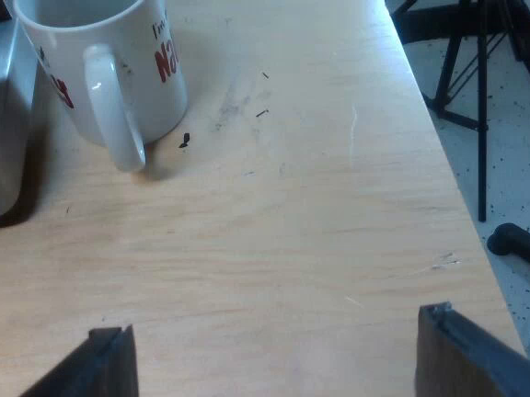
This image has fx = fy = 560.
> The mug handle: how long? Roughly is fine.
70 mm
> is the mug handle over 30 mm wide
No
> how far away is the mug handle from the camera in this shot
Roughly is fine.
306 mm
